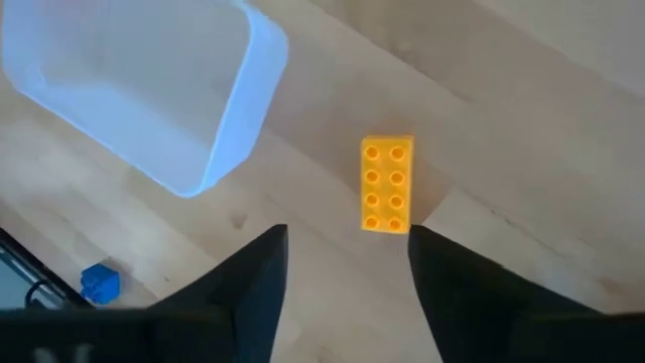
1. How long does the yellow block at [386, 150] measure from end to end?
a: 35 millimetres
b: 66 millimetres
b
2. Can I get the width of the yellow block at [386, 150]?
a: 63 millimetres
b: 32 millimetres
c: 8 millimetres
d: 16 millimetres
b
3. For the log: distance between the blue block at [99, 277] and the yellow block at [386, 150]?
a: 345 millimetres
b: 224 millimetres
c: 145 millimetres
a
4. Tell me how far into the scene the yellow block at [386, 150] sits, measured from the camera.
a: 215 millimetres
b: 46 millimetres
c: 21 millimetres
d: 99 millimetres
a
